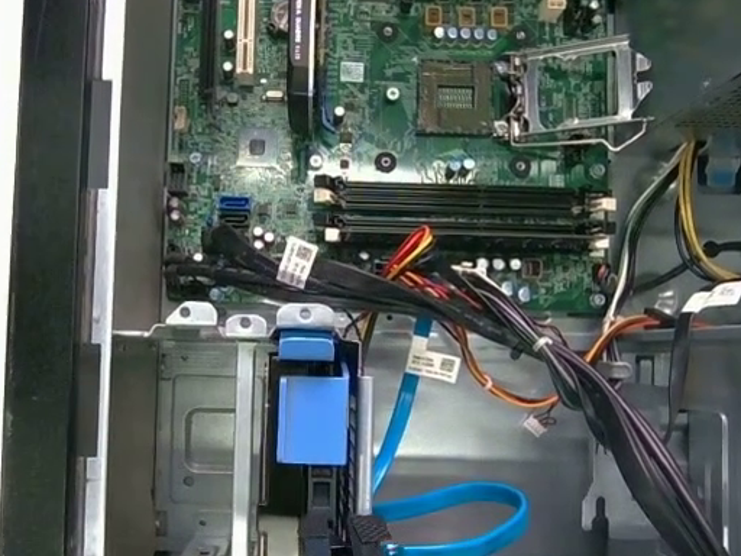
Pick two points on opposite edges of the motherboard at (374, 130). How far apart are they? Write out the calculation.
Real span ≈ 23.0 cm
Edge pixels: (173, 121), (604, 142)
Span in the image = √((604 - 173)² + (142 - 121)²) = 432 px
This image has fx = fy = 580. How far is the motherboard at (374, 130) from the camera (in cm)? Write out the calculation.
Depth = focal length × real span / span in the image = 580 × 23.0 / 432 = 30.9 cm
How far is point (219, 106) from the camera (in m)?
0.317
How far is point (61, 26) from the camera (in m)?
0.160
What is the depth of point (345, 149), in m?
0.317
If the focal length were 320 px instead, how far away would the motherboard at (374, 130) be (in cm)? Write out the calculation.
Depth = focal length × real span / span in the image = 320 × 23.0 / 432 = 17.0 cm
